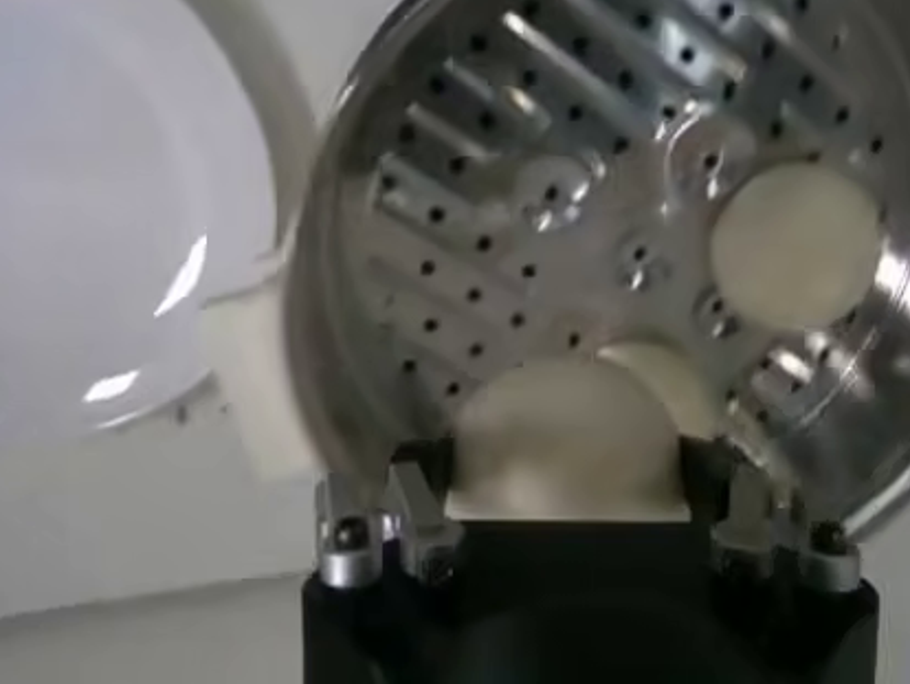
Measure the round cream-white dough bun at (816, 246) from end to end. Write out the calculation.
Real size ≈ 7.4 cm
Endpoints: (711, 246), (882, 246)
Size in pixels = 882 - 711 = 171 px
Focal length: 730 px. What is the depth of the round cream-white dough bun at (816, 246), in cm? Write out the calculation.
Distance = focal length * real size / size in pixels = 730 * 7.4 / 171 = 31.6 cm
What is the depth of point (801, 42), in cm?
30.8
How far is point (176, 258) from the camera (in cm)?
44.0
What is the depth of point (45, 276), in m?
0.433
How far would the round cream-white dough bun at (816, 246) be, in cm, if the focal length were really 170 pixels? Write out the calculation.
Distance = focal length * real size / size in pixels = 170 * 7.4 / 171 = 7.4 cm
